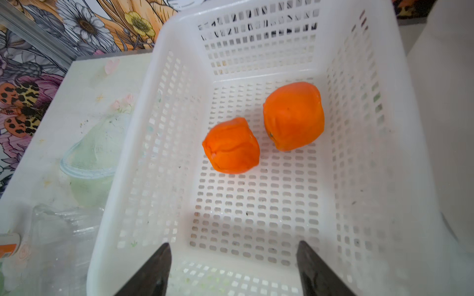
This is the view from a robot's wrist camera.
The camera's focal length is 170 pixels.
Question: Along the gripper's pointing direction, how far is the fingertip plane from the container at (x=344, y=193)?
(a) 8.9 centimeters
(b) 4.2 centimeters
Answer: (a)

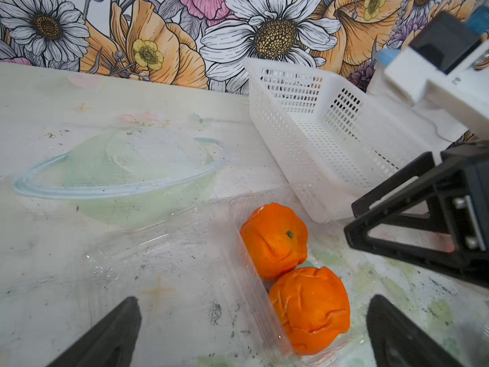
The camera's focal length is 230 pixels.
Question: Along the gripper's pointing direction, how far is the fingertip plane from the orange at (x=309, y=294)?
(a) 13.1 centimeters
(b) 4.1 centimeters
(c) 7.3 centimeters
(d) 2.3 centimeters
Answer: (c)

